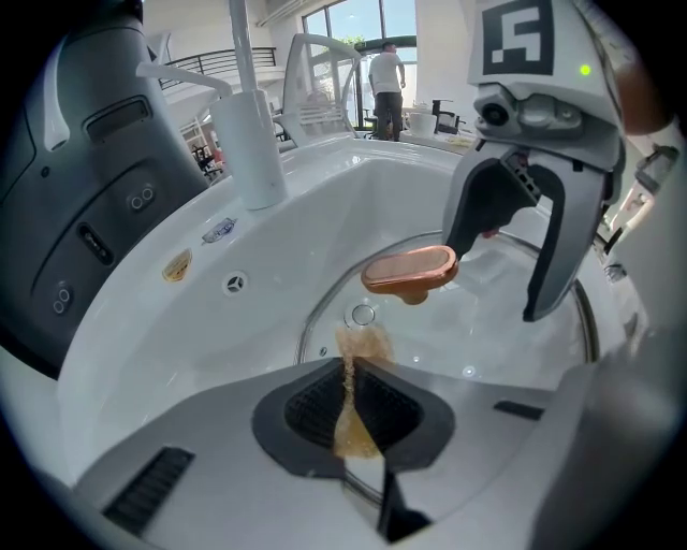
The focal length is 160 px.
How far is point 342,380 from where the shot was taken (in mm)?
99

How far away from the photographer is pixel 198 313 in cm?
11.6

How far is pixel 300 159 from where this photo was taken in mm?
225

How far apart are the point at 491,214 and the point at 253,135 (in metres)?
0.23

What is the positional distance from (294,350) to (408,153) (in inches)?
14.40

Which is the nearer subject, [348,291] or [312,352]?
[312,352]

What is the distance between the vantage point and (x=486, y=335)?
0.19 metres

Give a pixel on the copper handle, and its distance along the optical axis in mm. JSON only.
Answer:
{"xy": [410, 271], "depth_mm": 109}

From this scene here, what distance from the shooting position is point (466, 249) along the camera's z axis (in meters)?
0.13

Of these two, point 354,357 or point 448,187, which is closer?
point 354,357

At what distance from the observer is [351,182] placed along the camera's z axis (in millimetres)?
224

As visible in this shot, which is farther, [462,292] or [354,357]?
[462,292]

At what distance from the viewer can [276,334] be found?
0.20 metres

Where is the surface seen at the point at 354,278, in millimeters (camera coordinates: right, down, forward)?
(16, 8, 292)

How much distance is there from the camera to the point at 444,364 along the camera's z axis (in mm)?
184

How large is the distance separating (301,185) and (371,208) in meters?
0.14

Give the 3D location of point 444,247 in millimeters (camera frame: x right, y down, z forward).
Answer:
(72, -20, 106)

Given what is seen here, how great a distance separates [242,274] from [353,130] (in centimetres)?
105.2
